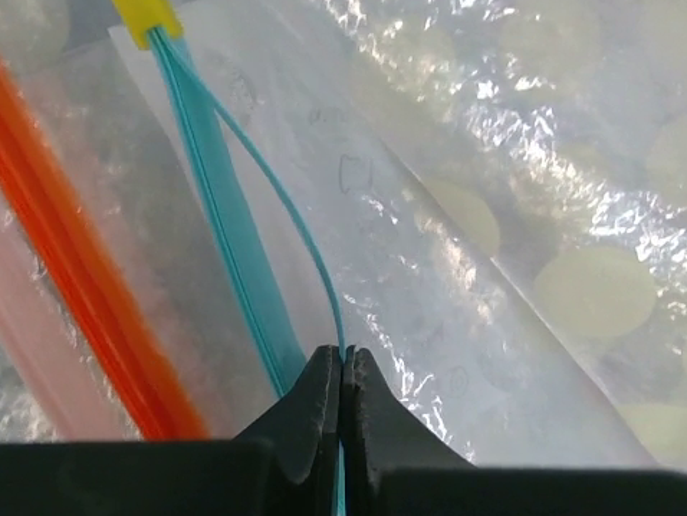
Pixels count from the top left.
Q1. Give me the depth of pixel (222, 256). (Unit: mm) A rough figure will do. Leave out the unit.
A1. 140

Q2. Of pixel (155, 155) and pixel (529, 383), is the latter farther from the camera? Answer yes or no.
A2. Yes

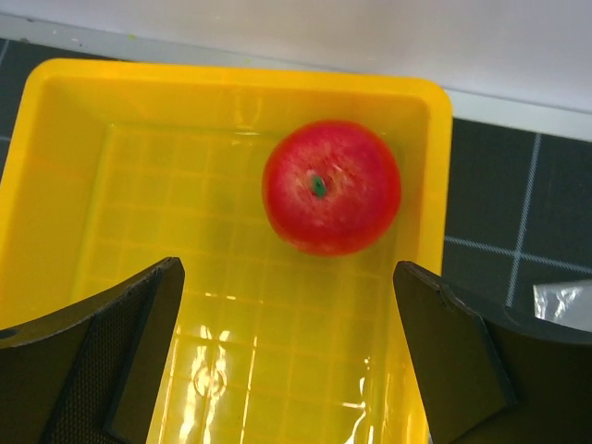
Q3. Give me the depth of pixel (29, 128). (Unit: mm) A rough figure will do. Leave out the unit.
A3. 210

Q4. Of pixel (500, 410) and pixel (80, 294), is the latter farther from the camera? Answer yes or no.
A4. Yes

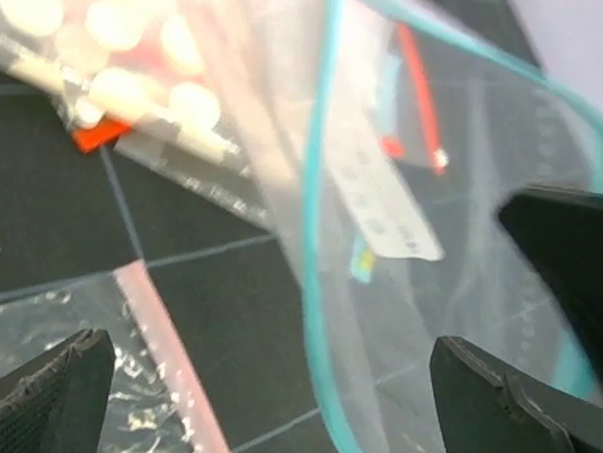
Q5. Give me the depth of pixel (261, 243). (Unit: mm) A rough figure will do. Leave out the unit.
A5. 378

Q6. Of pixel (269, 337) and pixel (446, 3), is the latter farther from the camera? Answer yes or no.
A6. Yes

